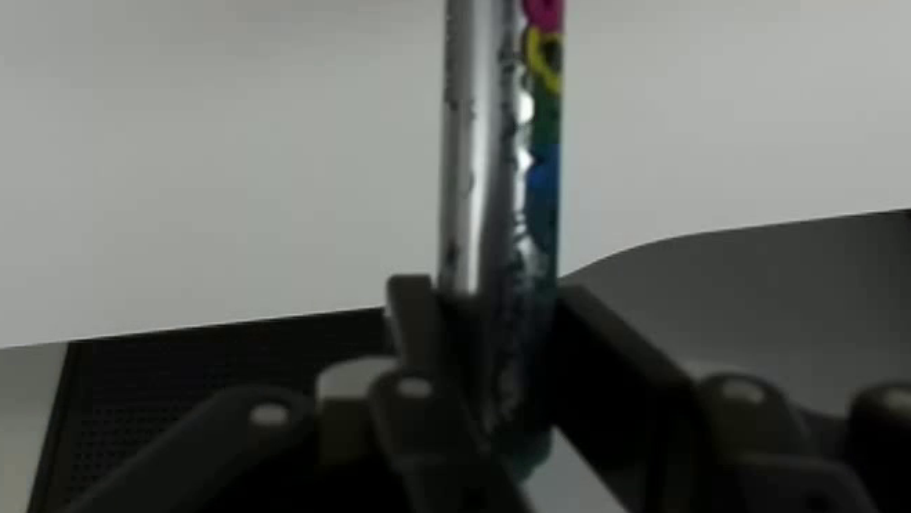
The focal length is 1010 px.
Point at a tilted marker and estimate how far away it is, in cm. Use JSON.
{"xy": [502, 82], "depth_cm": 14.9}
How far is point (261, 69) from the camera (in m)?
0.397
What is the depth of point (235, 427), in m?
0.117
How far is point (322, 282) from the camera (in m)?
0.501
